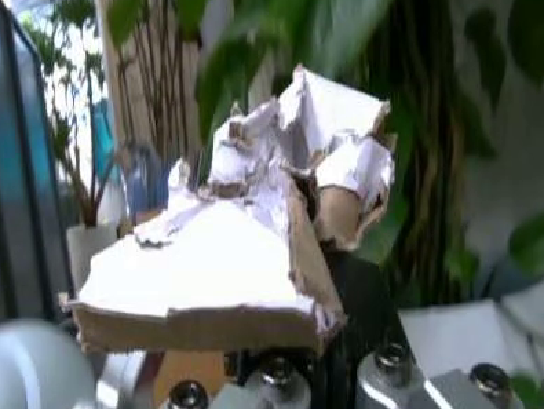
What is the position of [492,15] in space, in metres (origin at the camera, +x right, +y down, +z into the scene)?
(0.388, -0.247, 0.813)

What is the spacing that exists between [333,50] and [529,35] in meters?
0.528

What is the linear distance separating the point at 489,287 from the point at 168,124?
1.550 m

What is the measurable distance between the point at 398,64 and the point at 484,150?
0.302 m

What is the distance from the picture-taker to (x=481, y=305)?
0.571 m

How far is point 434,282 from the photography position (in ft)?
2.179

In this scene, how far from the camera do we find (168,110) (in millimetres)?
1911

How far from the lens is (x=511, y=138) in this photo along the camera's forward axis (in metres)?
0.895

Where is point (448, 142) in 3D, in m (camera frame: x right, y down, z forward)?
(0.262, -0.068, 0.676)

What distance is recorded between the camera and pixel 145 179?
1584 millimetres

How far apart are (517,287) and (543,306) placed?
6.0cm

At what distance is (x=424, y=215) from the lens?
0.662 meters

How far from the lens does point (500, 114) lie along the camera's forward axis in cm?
89.4

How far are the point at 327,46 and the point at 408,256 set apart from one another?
36.4 cm

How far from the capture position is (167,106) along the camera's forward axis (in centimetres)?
191.1

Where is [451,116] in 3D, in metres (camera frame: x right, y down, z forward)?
(0.265, -0.096, 0.676)

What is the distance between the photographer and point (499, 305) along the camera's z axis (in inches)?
22.70
